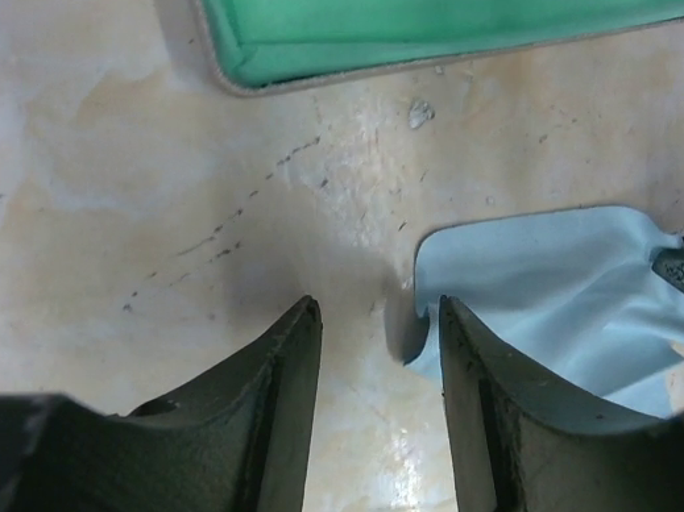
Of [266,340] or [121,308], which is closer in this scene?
[266,340]

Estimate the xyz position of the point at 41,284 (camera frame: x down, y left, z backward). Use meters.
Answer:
(0.007, 0.072, -0.129)

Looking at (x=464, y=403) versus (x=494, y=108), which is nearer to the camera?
(x=464, y=403)

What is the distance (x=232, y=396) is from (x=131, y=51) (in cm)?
8.8

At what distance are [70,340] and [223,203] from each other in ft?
0.168

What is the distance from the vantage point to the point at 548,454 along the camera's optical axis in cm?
5.3

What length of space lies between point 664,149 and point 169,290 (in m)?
0.185

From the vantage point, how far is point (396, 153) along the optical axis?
0.498ft

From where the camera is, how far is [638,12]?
15.8 cm

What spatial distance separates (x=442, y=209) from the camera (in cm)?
16.2

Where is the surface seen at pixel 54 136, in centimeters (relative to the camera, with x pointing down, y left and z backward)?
(-2.8, 6.6, -12.2)

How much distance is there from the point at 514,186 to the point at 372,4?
74mm

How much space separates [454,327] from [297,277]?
50 millimetres

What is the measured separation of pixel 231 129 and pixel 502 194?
90mm

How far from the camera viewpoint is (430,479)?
186mm

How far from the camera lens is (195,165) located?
0.134m

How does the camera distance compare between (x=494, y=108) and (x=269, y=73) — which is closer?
(x=269, y=73)

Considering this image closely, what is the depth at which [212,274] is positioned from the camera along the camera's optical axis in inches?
5.59

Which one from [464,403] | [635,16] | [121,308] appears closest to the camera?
[464,403]

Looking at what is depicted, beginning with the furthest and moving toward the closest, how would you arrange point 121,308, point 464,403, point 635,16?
point 635,16 → point 121,308 → point 464,403

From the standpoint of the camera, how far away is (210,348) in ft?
0.481

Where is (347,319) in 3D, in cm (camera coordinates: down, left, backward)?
(1.9, -0.2, -15.9)

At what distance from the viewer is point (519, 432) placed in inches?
2.54
